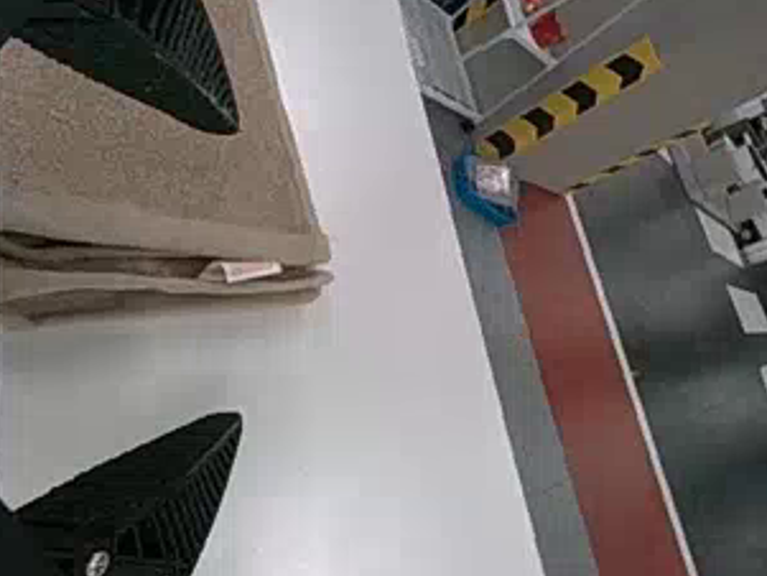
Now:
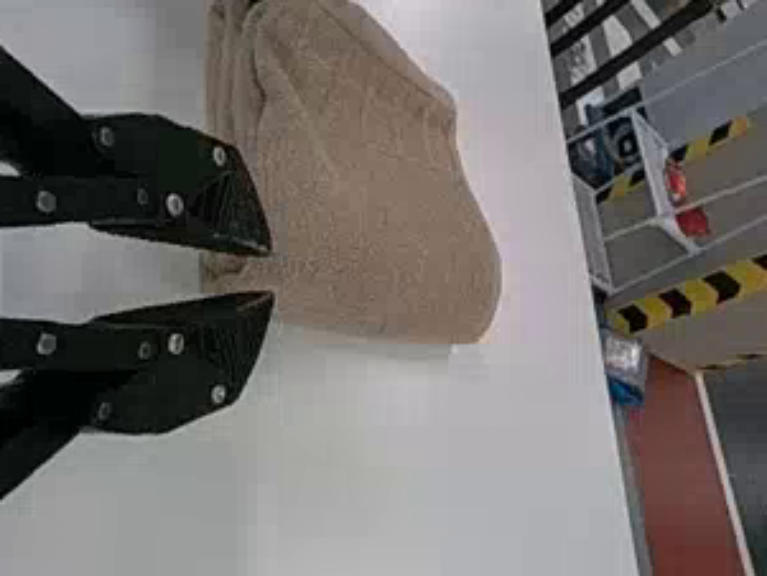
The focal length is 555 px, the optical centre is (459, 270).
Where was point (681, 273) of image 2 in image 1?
[542, 89]
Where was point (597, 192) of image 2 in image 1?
[453, 17]
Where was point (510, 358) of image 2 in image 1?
[294, 39]
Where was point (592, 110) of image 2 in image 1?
out of view
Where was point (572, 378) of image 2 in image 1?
[375, 76]
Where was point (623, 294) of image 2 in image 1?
[489, 120]
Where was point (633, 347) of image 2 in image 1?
[502, 171]
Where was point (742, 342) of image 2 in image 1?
[604, 155]
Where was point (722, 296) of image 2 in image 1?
[581, 107]
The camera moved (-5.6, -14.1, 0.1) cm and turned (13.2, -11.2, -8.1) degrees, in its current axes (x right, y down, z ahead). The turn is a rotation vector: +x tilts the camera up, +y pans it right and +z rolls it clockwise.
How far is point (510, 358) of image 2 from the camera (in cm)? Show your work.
Same point in image 1: (294, 39)
Lens distortion: small
Without the rotation = (294, 39) rotated by (-13.2, 11.2, 8.1) degrees = (436, 172)
Disparity in y = 172 − 358 = -186 px
Pixels from centre = 172 − 270 = -98 px
Depth = (focal length × move down − pixels from centre × move ahead) ÷ disparity = (555 × (-14.1) − (-98) × 0.1) ÷ (-186) = (-7825.5 − (-9.8)) ÷ (-186) = -7815.7 ÷ (-186) = 42.0 cm
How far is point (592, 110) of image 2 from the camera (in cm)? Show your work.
Same point in image 1: out of view, so can't triangulate
Estimated depth ≈ 290.9 cm
